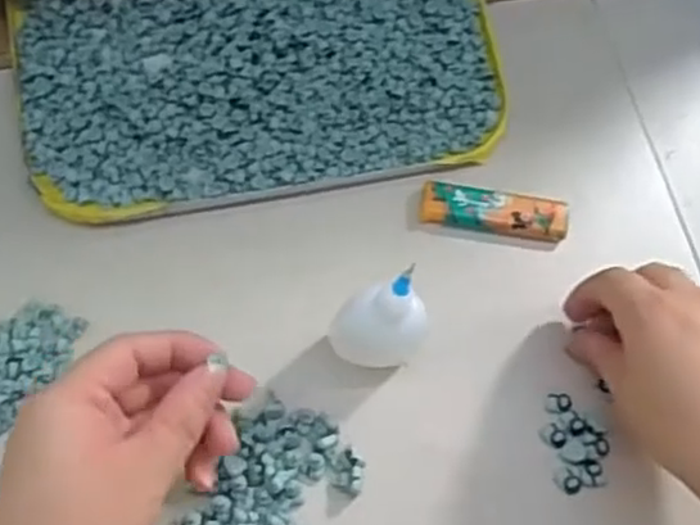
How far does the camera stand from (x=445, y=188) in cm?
45.8

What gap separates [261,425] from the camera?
404mm

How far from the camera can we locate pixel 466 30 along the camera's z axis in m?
0.49

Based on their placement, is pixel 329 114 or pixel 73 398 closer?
pixel 73 398

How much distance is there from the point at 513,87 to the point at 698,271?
0.14m

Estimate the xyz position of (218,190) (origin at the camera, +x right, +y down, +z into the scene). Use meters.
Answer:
(-0.072, -0.040, 0.439)

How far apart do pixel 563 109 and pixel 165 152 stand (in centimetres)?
24.1

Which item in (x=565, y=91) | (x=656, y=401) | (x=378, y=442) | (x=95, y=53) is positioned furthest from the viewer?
(x=565, y=91)

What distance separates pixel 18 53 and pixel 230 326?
197 millimetres

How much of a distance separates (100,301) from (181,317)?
0.140 feet

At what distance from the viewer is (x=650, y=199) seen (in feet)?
1.59

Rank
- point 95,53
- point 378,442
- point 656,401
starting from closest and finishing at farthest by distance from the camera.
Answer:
1. point 656,401
2. point 378,442
3. point 95,53

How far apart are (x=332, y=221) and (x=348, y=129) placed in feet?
0.18

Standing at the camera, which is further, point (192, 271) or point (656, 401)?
point (192, 271)

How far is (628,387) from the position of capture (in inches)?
14.96

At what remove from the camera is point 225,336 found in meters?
0.43

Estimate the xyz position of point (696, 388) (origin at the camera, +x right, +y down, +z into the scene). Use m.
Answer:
(0.142, 0.051, 0.357)

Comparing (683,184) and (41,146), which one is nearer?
(41,146)

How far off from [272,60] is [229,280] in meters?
0.13

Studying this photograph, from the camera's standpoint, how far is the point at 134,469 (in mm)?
297

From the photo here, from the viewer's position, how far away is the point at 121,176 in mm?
431

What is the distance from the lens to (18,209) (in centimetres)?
43.1

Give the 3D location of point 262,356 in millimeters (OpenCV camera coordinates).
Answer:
(-46, 47, 425)
